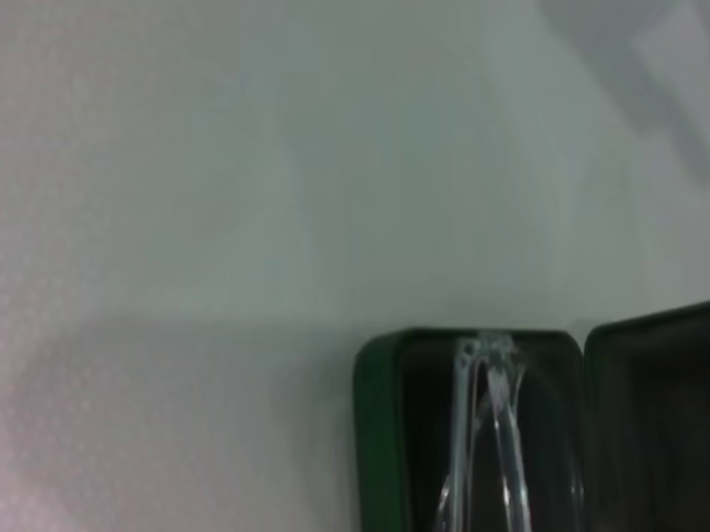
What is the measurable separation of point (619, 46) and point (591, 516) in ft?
0.517

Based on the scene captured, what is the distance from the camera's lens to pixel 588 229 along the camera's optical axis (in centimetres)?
26.6

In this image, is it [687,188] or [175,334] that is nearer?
[175,334]

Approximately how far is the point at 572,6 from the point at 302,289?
0.471ft

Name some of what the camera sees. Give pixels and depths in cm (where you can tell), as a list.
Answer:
- case (395, 441): 19.5 cm
- clear glasses (514, 472)

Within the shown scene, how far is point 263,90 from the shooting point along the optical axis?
0.696 feet

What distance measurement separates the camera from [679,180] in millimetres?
296

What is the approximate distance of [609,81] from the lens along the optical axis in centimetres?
28.6

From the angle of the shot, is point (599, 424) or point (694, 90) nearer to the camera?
point (599, 424)

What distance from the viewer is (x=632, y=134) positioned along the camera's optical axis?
0.944 ft

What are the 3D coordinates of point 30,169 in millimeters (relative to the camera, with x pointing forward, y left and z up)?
(179, 64, 19)

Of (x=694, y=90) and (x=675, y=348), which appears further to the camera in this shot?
(x=694, y=90)

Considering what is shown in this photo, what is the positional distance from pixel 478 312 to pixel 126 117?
102 millimetres

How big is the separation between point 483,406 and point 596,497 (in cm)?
3.8

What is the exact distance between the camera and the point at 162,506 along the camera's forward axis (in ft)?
0.589

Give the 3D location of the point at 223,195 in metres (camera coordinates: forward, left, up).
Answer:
(0.201, 0.029, 0.016)

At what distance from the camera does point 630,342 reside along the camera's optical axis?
0.211 metres

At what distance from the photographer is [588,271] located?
0.262 metres
